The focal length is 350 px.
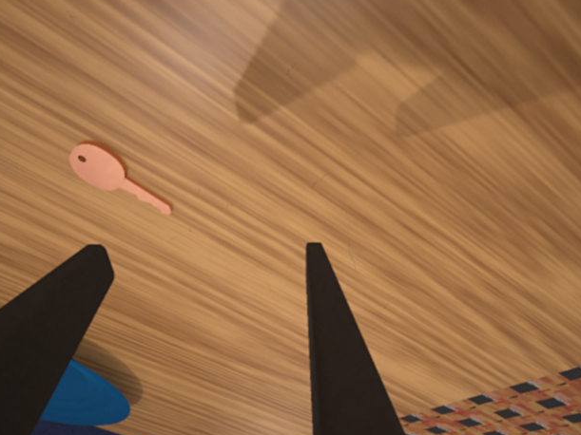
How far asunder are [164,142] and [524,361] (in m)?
0.28

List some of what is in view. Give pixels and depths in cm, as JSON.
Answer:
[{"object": "key", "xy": [109, 173], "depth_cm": 17.8}]

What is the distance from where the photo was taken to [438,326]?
235 millimetres

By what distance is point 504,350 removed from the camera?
24.5cm

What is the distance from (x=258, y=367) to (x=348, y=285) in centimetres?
14.4

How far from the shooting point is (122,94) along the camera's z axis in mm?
151

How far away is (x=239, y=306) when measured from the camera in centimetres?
25.0

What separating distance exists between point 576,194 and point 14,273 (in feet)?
1.14

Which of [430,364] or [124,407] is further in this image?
[124,407]

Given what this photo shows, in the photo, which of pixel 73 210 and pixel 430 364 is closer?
pixel 73 210

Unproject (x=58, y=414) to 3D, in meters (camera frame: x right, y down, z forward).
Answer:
(-0.285, 0.242, 0.434)

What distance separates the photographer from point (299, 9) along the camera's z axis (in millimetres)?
121

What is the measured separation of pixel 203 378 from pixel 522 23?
1.167ft

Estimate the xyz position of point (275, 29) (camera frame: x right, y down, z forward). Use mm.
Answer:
(-5, -68, 126)

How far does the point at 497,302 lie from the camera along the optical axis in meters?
0.21

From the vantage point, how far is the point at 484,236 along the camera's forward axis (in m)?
0.18

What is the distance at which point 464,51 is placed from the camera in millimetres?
123
